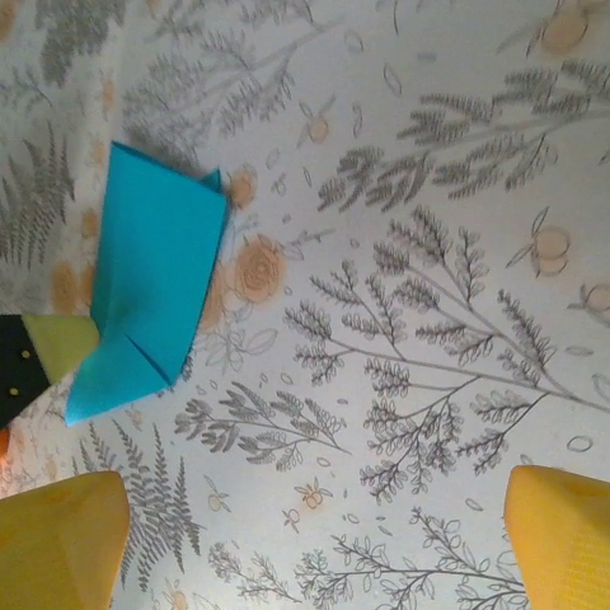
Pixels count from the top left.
Query: From fingertips to the paper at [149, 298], what's the distance? Reply in plain English.
Result: Distance from the fingertips to the paper: 19.2 cm.
